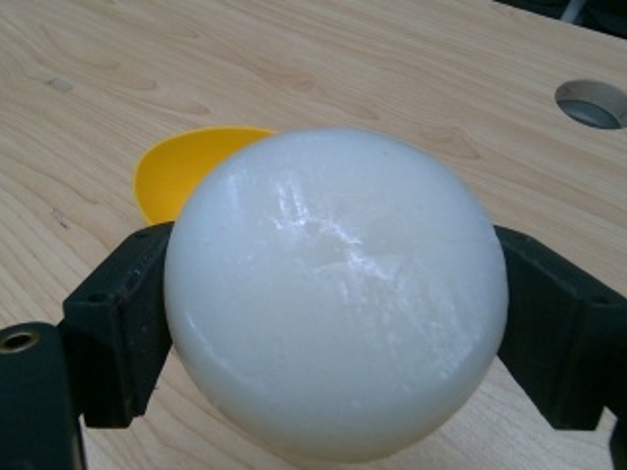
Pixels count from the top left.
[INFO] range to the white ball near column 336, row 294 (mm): 70
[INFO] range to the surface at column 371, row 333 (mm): 69
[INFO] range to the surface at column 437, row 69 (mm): 309
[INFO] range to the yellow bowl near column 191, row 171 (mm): 194
